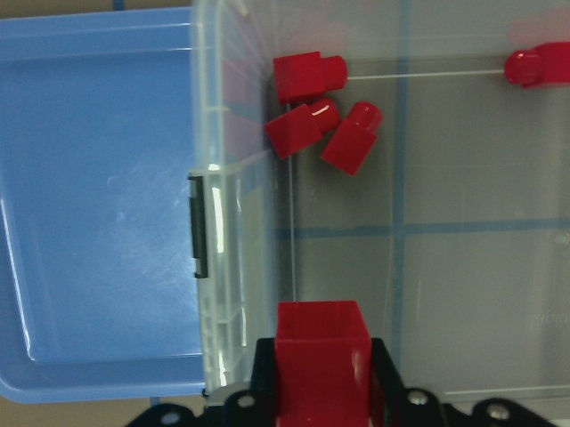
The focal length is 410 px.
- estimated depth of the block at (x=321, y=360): 5 inches.
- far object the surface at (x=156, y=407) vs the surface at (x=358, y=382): The surface at (x=358, y=382).
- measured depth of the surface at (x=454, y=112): 14 inches.
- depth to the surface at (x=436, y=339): 16 inches.
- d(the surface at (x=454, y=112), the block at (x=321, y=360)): 12 inches.
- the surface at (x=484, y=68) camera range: 14 inches.
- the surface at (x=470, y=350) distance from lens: 16 inches.
